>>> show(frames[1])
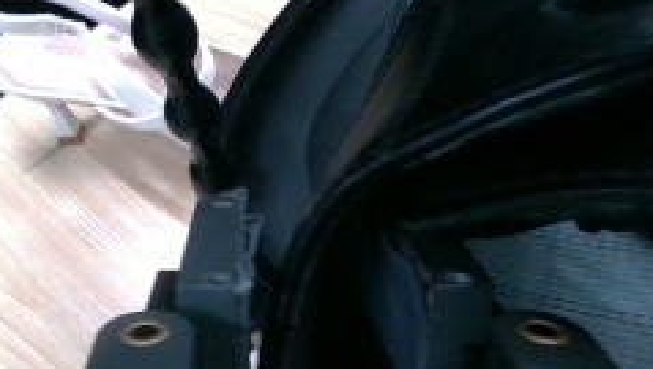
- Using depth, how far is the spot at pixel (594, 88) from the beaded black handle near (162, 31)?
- ~99 mm
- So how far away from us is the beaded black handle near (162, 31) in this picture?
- ~139 mm
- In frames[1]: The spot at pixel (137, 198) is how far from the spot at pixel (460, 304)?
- ~288 mm
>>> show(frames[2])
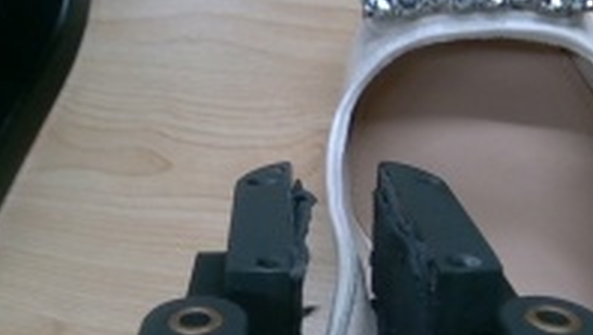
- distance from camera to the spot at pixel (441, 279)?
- ~76 mm
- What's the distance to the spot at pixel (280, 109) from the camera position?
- ~209 mm
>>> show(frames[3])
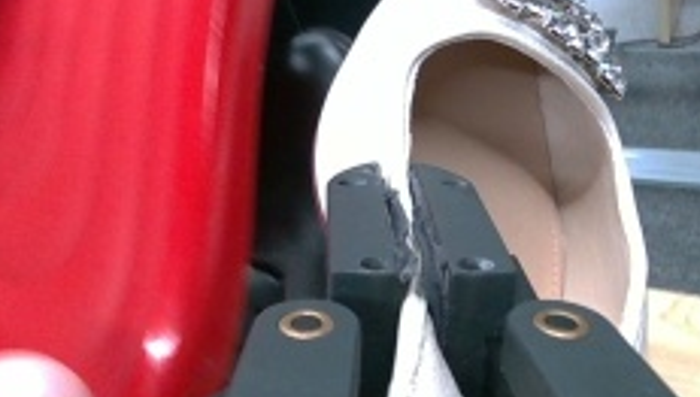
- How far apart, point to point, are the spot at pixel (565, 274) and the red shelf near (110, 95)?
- ~132 mm
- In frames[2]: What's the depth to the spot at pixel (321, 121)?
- ~203 mm
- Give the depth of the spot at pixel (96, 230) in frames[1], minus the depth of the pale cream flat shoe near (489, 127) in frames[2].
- 135 mm
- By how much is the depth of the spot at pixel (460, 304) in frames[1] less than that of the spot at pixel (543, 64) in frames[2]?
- 108 mm
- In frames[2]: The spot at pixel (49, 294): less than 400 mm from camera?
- yes
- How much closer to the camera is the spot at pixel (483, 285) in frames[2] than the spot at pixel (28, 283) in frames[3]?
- 111 mm
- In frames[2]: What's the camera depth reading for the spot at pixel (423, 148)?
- ~189 mm
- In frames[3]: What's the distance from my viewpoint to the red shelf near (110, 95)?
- ~183 mm
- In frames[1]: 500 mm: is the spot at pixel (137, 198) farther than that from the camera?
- no
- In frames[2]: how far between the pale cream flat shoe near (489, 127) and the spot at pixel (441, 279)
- ~119 mm
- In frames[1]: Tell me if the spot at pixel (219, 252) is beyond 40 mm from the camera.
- yes
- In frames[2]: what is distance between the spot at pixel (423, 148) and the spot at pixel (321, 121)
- ~33 mm
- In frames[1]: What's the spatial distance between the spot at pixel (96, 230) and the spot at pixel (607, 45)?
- ~299 mm
